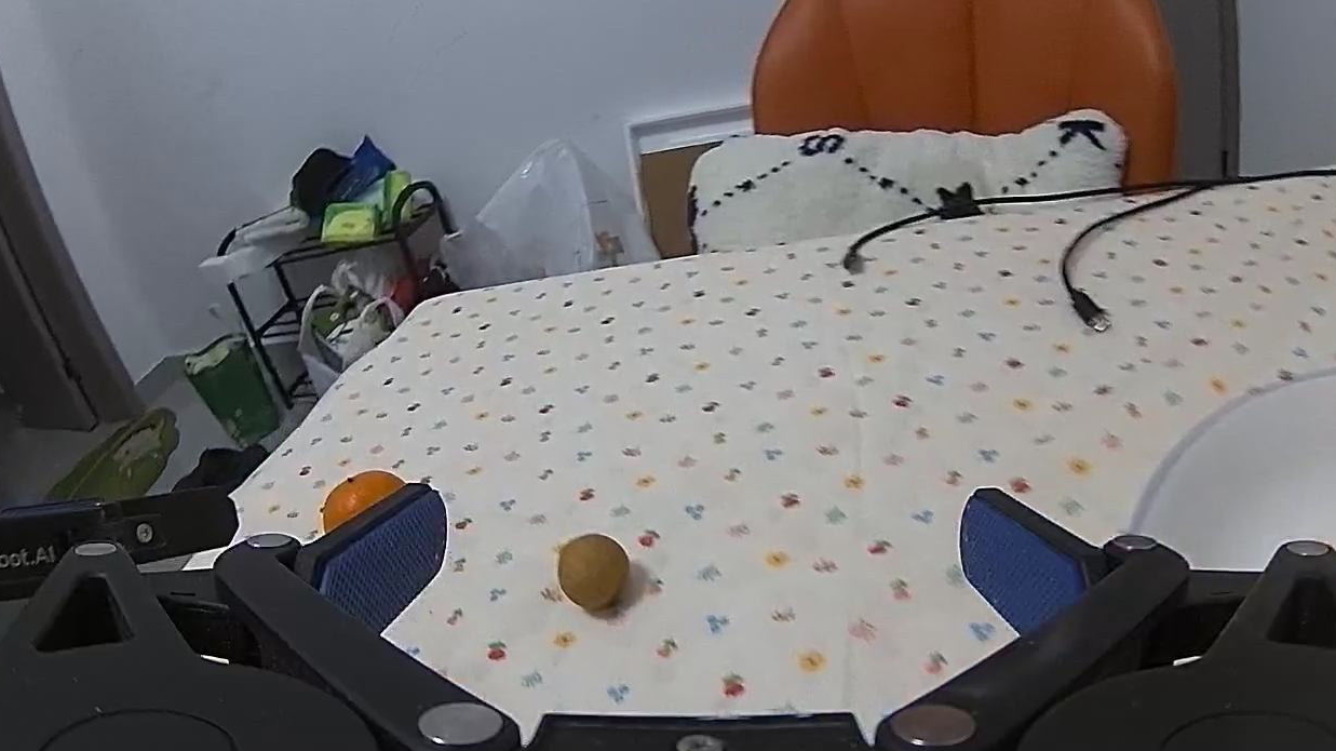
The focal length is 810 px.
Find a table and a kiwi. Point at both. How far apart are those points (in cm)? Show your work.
Table: pixel (784, 364), depth ~ 39.1 cm
Kiwi: pixel (594, 570), depth ~ 27.0 cm
Difference across the image ~ 10.0 cm
Depth difference = 39.1 - 27.0 = 12.1 cm
Straight-line distance = sqrt(difference across the image**2 + depth difference**2) = sqrt(10.0**2 + 12.1**2) = 15.7 cm
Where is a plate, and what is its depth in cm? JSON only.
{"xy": [1216, 438], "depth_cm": 21.9}
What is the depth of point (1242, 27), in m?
1.350
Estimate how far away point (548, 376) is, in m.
0.433
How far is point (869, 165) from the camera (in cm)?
80.1
